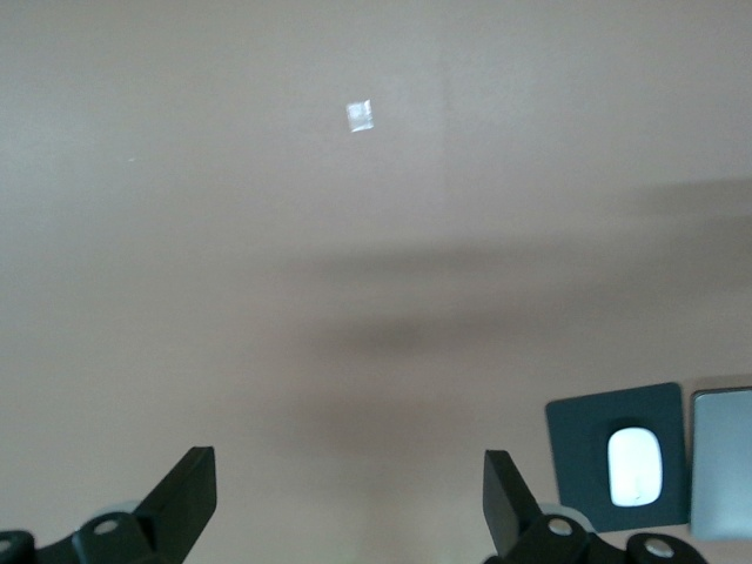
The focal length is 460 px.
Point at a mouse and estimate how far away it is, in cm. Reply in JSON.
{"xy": [632, 465], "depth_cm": 56.5}
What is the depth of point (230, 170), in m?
0.533
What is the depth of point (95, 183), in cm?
55.3
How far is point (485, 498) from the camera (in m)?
0.145
